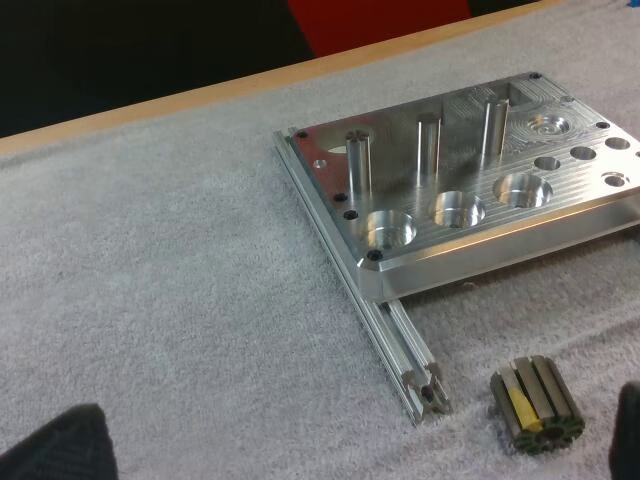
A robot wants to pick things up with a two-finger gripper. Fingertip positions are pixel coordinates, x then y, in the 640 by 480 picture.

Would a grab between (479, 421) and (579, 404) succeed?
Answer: Yes

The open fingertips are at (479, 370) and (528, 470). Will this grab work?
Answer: Yes

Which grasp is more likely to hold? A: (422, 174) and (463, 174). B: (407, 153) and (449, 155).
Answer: B

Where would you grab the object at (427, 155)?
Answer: [[402, 155], [454, 155]]

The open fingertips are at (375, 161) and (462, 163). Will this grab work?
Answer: No

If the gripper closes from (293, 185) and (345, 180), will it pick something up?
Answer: No

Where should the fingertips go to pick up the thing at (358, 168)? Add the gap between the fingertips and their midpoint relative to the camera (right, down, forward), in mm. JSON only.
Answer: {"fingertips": [[334, 176], [385, 172]], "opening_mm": 37, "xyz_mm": [20, -55, 432]}

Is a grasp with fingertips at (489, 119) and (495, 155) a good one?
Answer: Yes

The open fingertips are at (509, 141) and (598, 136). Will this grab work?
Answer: No

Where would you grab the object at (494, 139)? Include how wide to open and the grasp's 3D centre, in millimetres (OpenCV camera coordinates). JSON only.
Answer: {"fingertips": [[450, 138], [537, 134]], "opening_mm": 62, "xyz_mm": [119, -85, 451]}

